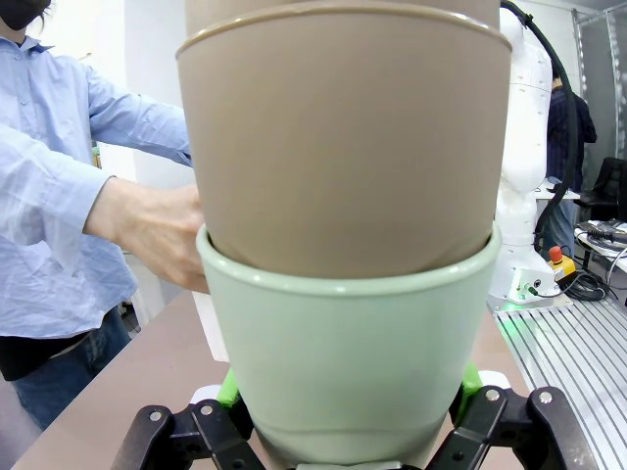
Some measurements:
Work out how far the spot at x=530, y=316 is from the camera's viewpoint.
74.1 cm.
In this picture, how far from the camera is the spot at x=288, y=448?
8.7 cm.
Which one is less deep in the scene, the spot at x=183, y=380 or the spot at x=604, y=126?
The spot at x=183, y=380.
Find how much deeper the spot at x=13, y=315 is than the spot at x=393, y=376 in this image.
33.9 cm.
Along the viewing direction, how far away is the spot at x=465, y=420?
8.0 cm.
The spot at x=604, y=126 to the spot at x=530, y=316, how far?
346.0 cm.
